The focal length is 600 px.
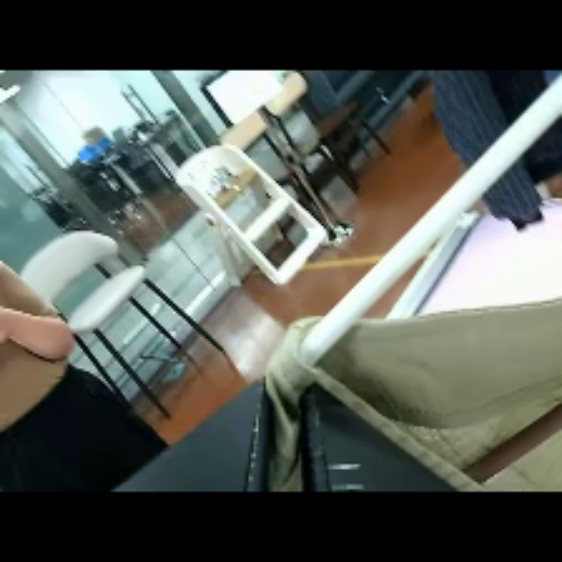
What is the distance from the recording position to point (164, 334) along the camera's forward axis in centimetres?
383.0

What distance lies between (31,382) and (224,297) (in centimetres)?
303.4

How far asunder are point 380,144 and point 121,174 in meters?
2.007

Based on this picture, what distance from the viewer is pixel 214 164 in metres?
3.790

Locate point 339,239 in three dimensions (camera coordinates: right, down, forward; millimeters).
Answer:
(459, -351, 3875)

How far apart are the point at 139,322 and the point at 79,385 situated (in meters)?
2.656

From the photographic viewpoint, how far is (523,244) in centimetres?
116.9

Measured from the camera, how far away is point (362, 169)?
4.672m

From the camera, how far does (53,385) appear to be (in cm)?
135.1

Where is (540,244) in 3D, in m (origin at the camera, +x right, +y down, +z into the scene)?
(0.514, -0.094, 1.136)

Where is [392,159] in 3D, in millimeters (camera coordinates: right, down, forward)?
(913, -993, 4428)

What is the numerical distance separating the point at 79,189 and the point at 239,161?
1.149 m

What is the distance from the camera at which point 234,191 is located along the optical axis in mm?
3864

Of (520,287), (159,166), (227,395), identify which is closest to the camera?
(520,287)

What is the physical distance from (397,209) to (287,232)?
1071mm

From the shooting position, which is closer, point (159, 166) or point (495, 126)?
point (495, 126)

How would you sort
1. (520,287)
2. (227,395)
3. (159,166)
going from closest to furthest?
(520,287) → (227,395) → (159,166)

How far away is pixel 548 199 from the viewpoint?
1201 mm

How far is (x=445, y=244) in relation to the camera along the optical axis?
1.351 m

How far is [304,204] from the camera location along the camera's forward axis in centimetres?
421.1

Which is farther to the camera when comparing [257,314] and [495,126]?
[257,314]

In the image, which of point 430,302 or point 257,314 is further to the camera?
point 257,314

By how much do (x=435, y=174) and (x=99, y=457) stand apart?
116.11 inches
